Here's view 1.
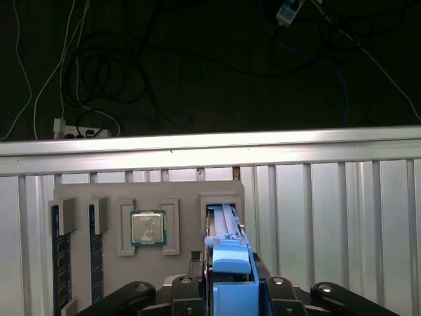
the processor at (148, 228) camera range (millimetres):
273
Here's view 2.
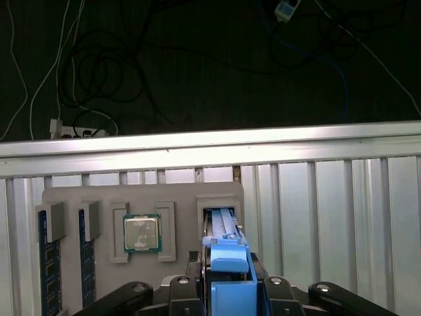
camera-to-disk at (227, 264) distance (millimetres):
117
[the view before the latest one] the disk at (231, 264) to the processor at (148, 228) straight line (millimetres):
168
